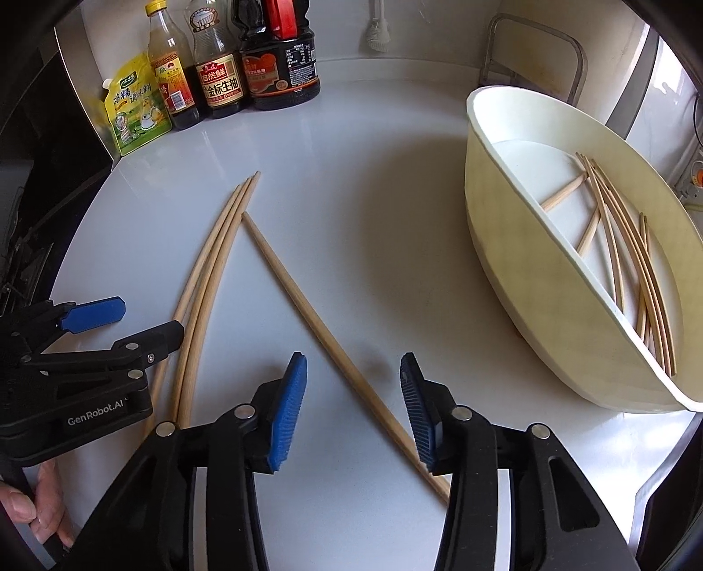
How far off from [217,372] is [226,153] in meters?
0.236

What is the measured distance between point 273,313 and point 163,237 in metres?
0.137

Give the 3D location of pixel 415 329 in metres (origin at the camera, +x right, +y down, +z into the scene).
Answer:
(0.034, 0.016, 0.143)

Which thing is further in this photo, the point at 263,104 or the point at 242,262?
the point at 263,104

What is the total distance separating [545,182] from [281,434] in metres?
0.246

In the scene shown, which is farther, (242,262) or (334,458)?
(242,262)

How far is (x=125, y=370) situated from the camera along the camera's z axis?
80mm

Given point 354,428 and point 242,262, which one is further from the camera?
point 242,262

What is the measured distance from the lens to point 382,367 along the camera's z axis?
0.440 ft

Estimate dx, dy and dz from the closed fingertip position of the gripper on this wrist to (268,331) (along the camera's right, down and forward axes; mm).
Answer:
(-49, -19, 16)

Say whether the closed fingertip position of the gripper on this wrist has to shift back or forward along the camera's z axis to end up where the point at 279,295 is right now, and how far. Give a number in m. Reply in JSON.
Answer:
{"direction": "forward", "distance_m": 0.027}

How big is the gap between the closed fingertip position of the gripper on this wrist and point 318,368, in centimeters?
2.0

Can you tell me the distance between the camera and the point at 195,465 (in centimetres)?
6.3

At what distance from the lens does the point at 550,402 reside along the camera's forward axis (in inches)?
4.60

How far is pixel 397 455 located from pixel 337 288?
0.317 feet

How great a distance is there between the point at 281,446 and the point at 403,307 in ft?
0.327

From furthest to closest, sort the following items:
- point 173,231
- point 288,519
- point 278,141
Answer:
1. point 278,141
2. point 173,231
3. point 288,519

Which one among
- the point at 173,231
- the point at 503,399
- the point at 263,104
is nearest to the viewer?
the point at 503,399

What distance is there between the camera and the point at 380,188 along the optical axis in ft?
0.640

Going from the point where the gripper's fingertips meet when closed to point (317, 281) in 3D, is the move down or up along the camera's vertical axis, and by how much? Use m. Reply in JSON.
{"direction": "up", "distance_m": 0.047}

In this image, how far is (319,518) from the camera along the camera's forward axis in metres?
0.099

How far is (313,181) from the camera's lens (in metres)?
0.203

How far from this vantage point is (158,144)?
0.292 meters

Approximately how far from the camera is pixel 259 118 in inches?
10.92

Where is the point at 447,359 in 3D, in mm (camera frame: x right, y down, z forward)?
(50, 32, 134)

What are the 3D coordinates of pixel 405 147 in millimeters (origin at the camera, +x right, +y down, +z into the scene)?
(49, -144, 224)

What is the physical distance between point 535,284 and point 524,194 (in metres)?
0.038
